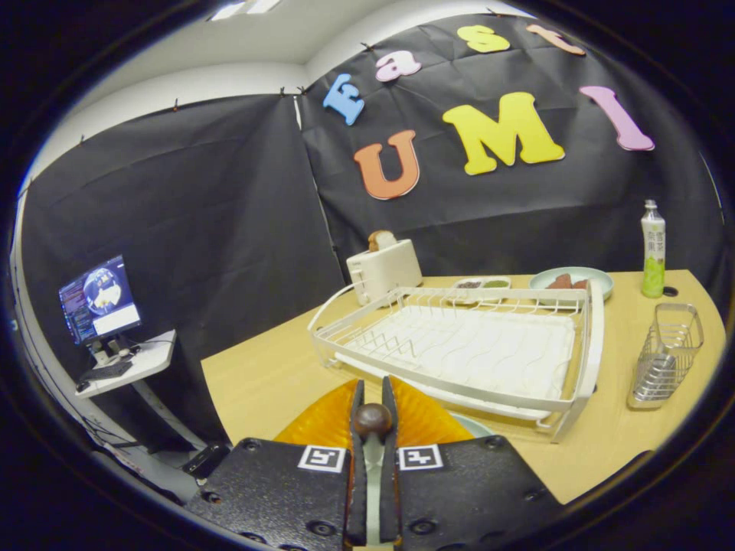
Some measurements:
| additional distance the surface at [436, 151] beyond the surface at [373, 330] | 264 millimeters. |
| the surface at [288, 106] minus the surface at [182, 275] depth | 284 millimeters. |
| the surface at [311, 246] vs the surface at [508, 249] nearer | The surface at [508, 249]. |
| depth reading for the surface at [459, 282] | 717 millimeters. |
